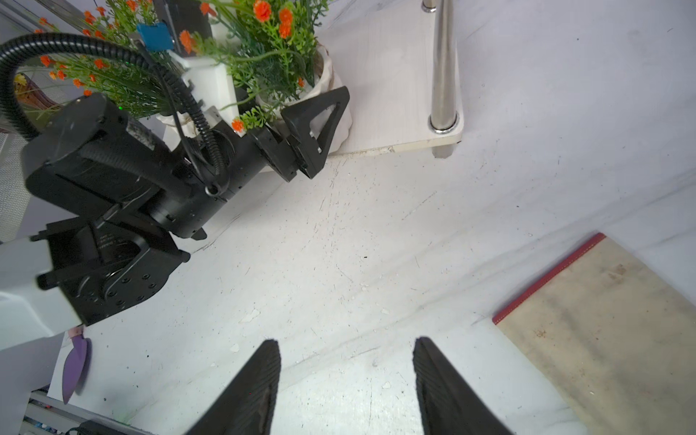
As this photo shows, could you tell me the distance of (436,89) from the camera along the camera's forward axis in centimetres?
21.6

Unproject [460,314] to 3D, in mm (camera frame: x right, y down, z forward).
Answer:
(129, 105, 270)

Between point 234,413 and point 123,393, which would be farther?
point 123,393

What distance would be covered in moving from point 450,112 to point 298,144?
5.93 inches

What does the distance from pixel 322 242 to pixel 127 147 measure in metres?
0.235

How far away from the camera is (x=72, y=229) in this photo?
182 mm

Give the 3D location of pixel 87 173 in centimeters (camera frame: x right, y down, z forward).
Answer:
(-17.2, -2.5, 16.3)

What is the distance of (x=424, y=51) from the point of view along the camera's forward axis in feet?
0.972

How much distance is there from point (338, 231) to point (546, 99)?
0.300 m

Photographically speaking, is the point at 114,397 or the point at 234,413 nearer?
the point at 234,413

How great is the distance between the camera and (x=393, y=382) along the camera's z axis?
0.277m

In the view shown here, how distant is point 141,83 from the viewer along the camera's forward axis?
0.885 ft

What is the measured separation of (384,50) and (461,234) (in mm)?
239

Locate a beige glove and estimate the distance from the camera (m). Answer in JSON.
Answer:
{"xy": [602, 331], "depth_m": 0.219}

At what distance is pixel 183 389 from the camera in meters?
0.379

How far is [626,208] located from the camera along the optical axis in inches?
9.49

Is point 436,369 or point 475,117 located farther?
point 475,117

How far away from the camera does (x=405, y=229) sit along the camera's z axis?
31.6cm
